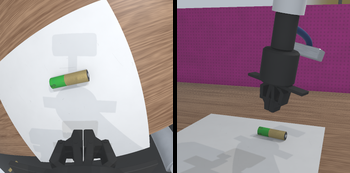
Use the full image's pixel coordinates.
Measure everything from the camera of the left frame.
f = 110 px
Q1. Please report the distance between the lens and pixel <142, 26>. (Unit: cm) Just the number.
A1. 15.9

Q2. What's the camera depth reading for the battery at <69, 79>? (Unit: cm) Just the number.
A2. 18.1

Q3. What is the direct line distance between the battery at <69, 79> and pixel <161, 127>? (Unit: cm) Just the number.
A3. 23.2

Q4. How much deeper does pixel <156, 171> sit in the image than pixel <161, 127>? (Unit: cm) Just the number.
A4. 103.7

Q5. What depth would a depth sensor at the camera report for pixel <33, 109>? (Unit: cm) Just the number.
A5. 23.8

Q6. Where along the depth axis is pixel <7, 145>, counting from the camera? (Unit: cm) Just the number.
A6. 32.3

